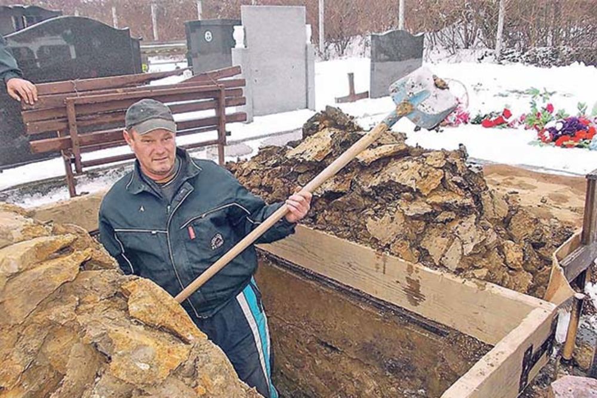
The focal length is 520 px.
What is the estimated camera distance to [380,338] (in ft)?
8.93

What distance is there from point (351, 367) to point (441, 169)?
1202mm

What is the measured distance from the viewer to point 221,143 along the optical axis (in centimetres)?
599

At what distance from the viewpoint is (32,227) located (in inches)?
71.4

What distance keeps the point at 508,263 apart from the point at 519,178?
2.65 m

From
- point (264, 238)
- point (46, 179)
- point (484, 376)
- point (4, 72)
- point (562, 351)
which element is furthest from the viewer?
point (46, 179)

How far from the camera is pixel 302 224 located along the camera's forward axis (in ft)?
9.65

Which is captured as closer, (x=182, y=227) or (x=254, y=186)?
(x=182, y=227)

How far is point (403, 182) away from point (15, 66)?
126 inches

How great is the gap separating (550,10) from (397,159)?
1335 centimetres

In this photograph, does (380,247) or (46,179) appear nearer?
(380,247)

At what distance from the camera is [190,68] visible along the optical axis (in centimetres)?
1098

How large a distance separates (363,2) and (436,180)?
688 inches

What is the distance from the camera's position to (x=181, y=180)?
2.25 meters

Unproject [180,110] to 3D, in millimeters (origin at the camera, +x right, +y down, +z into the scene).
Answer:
(-1289, -970, 5672)

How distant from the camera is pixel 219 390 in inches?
55.6

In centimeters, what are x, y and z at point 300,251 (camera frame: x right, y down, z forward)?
(1, 30, 297)

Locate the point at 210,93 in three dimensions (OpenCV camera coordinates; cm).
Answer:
(-97, -117, 574)

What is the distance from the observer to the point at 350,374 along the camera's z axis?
115 inches

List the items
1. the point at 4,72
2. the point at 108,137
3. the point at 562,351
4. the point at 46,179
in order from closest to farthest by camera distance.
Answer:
the point at 562,351 < the point at 4,72 < the point at 108,137 < the point at 46,179

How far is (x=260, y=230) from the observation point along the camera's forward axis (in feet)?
7.25

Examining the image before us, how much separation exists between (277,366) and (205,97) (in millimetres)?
3400

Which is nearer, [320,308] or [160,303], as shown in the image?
[160,303]
